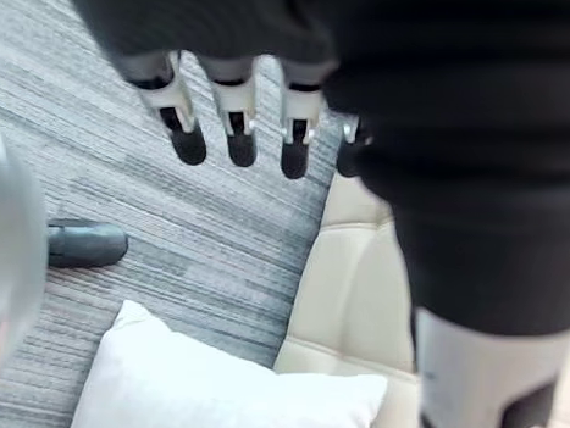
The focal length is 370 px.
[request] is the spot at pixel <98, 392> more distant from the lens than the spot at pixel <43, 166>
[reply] nope
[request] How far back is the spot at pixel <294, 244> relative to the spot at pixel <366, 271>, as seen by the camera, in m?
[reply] about 0.22 m
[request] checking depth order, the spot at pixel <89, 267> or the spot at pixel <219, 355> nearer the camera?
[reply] the spot at pixel <219, 355>
